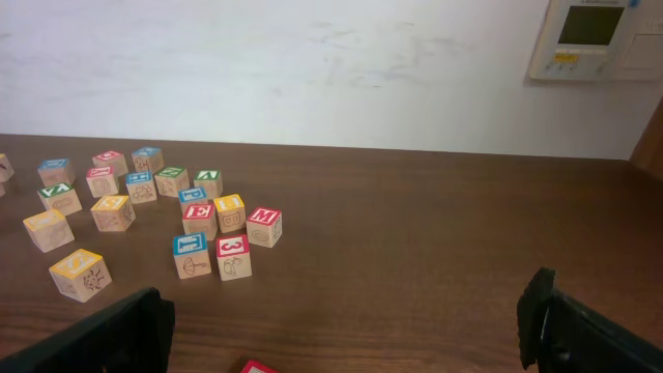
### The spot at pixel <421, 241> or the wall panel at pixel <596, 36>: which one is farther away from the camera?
The wall panel at pixel <596, 36>

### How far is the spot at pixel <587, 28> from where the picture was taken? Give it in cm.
51.8 cm

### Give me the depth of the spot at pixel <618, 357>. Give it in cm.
6.2 cm

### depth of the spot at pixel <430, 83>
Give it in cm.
57.7 cm

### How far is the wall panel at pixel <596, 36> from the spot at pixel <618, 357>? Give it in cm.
64.8 cm

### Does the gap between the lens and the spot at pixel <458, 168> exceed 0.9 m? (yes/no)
No

